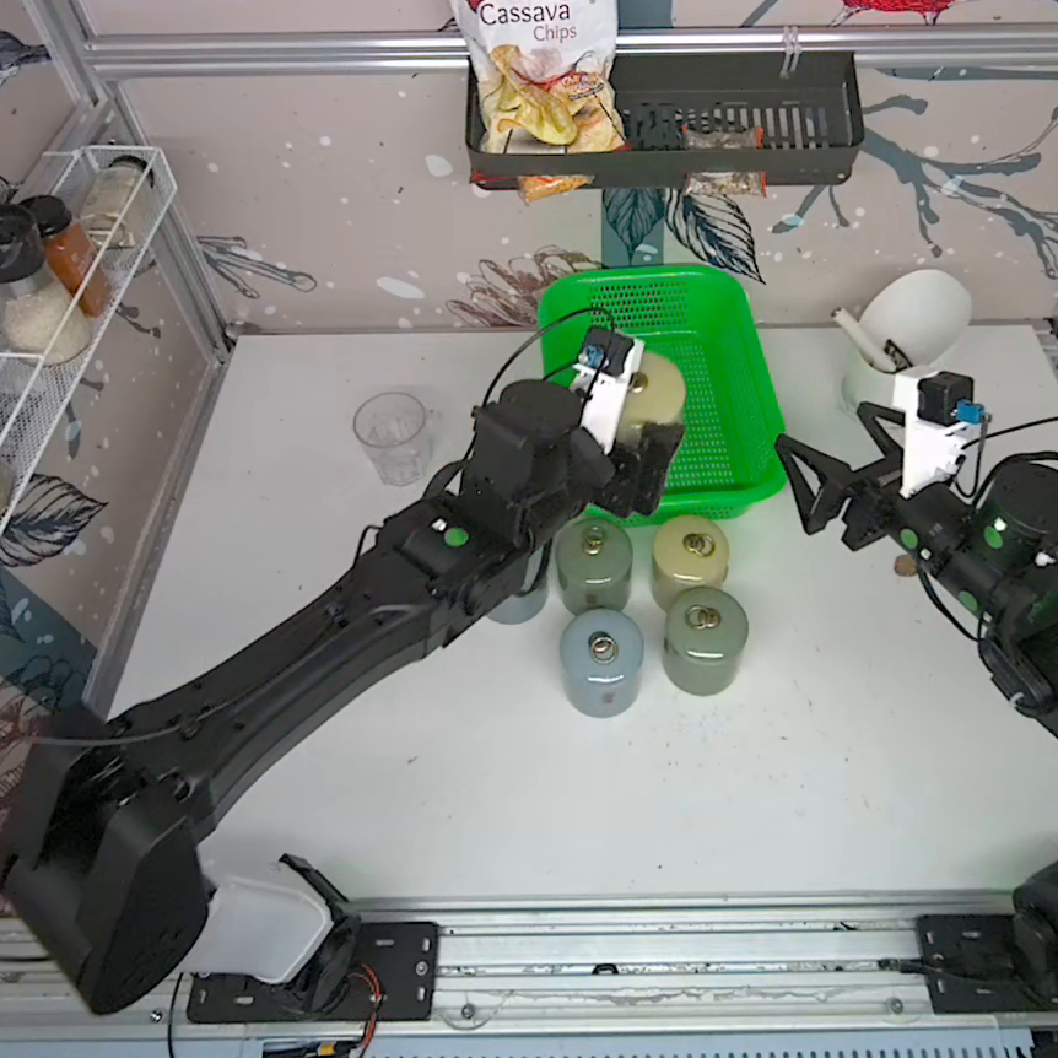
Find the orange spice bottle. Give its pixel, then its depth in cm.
(71, 254), 76.6 cm
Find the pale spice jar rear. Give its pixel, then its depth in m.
(119, 198), 0.861 m
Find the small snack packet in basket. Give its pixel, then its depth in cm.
(721, 181), 90.5 cm
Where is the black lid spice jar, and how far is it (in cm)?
(3, 243), 69.4 cm
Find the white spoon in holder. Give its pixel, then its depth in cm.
(841, 316), 104.0 cm
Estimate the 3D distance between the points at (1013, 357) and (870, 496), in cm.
69.0
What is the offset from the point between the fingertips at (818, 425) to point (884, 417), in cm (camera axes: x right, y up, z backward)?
5.5, 0.6, -0.1
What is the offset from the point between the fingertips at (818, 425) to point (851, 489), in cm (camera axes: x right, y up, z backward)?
0.3, -4.5, 8.6
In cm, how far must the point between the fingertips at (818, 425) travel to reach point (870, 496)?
10.9
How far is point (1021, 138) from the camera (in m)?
1.084
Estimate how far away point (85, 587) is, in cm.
99.5
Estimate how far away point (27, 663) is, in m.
0.875
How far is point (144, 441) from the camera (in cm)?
114.0
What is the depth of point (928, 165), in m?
1.118
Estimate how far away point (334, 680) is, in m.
0.600
